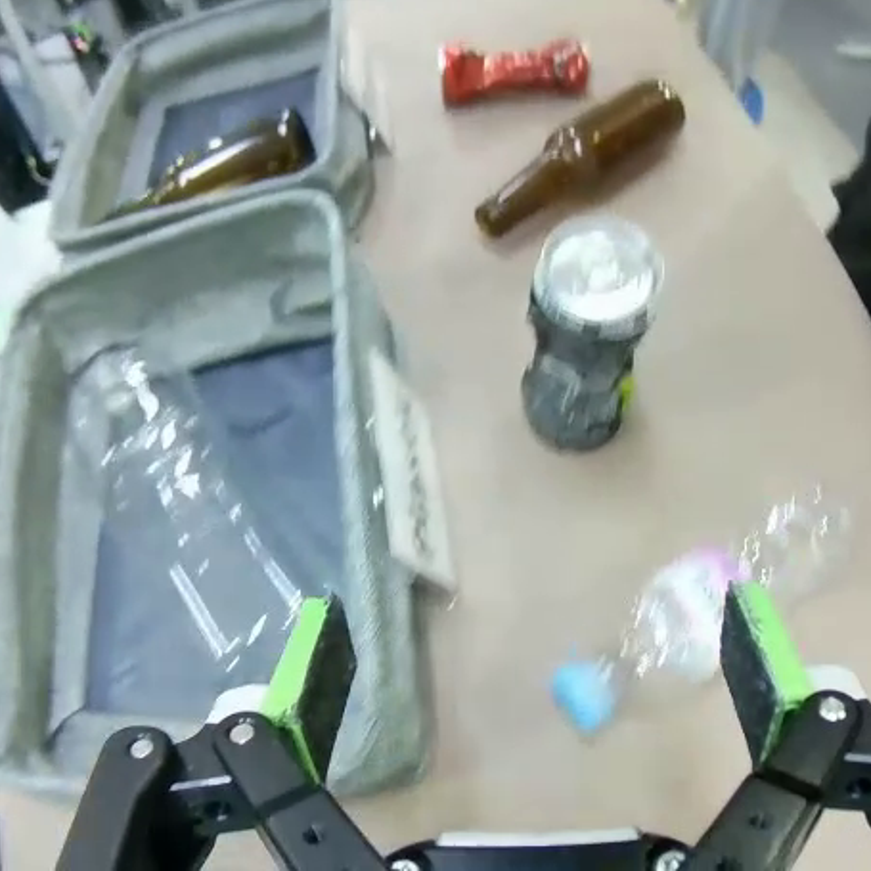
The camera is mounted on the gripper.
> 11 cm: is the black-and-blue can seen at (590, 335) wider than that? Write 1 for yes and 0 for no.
0
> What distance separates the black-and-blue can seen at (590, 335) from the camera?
28.7 cm.
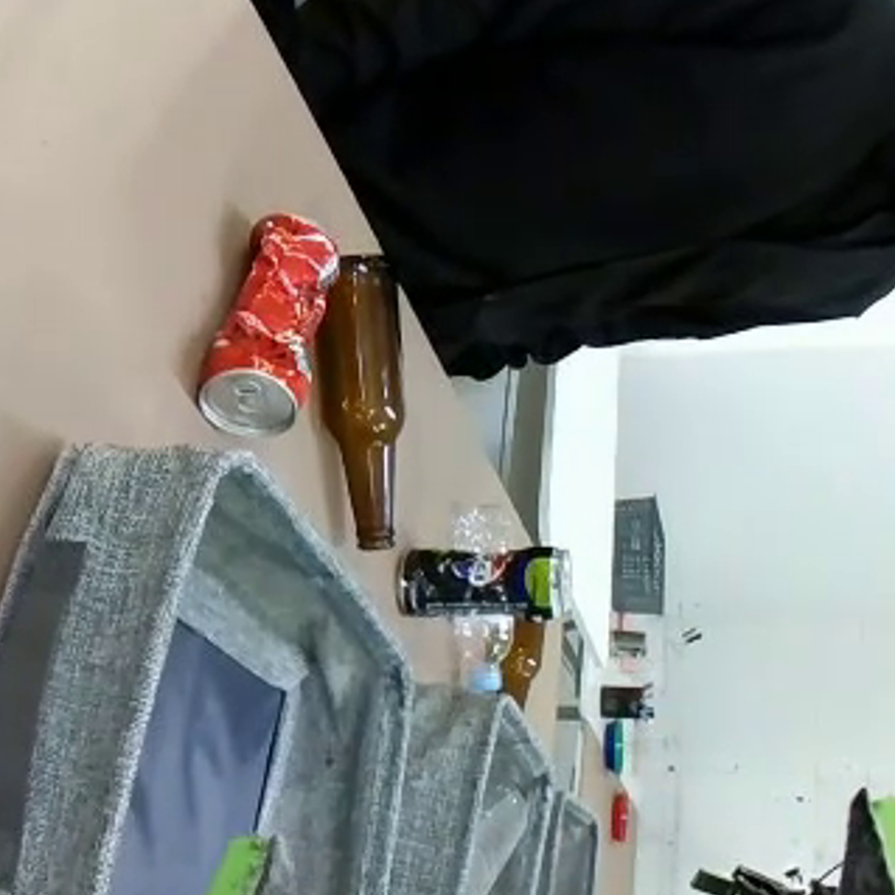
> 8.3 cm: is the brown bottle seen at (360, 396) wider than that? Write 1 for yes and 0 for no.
0
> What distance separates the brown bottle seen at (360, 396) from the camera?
64.2 cm.
